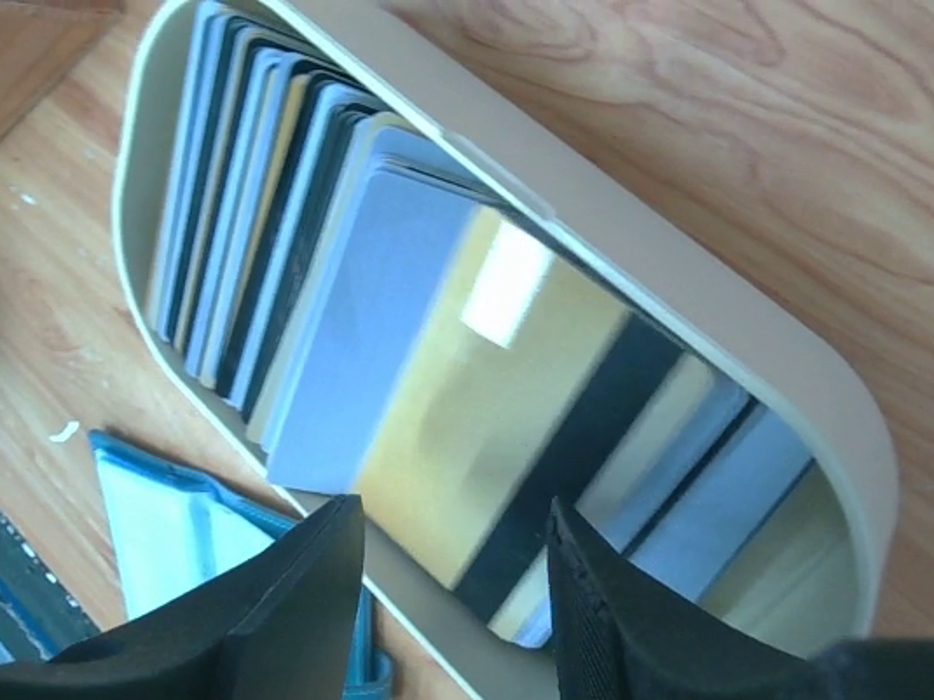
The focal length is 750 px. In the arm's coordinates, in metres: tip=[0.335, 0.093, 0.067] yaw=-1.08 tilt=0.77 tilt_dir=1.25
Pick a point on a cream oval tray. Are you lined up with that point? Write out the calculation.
Cream oval tray: at (796, 592)
Going straight down, the gripper lands at: (481, 492)
Error right in the picture: about 0.062 m
Error up in the picture: about -0.008 m
Picture right, in the arm's axes = (cos(yaw), sin(yaw)) = (cos(-1.08), sin(-1.08)) = (0.471, -0.882)
Picture up, in the arm's axes = (-sin(yaw), cos(yaw)) = (0.882, 0.471)
Move = error right * picture right + error up * picture up = 0.062 * (0.471, -0.882) + (-0.008) * (0.882, 0.471) = (0.022, -0.058) m
Goal = tip + move = (0.335, 0.093) + (0.022, -0.058) = (0.357, 0.035) m
Length of the move = sqrt(0.022^2 + (-0.058)^2) = 0.062 m
Lined up (within 0.02 m)? 0.062 >= 0.02, so no
